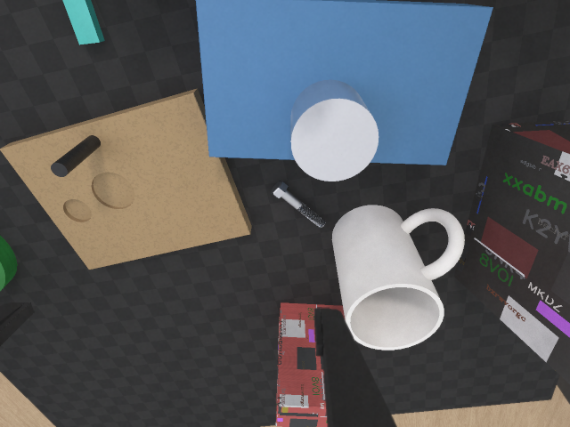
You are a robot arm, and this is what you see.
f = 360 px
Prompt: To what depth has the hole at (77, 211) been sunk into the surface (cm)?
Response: 0.4cm

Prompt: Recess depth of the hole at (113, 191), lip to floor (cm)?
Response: 0.3cm

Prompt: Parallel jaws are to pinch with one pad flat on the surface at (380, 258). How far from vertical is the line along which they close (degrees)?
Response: 90°

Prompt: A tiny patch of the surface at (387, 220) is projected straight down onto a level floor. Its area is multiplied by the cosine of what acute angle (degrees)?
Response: 90°

